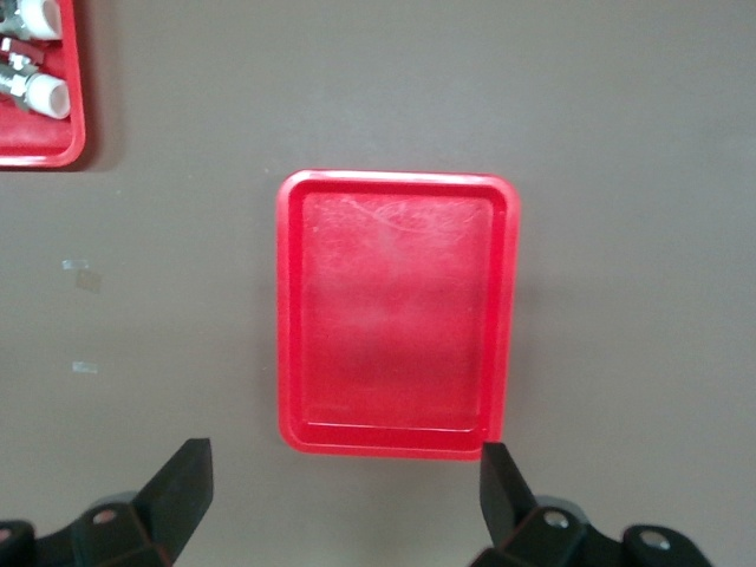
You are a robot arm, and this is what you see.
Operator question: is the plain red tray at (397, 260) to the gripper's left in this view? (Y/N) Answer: N
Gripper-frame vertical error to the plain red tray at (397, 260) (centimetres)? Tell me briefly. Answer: Approximately 4.5 centimeters up.
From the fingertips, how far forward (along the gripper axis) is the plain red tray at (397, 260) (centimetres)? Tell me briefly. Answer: Roughly 37.7 centimeters.
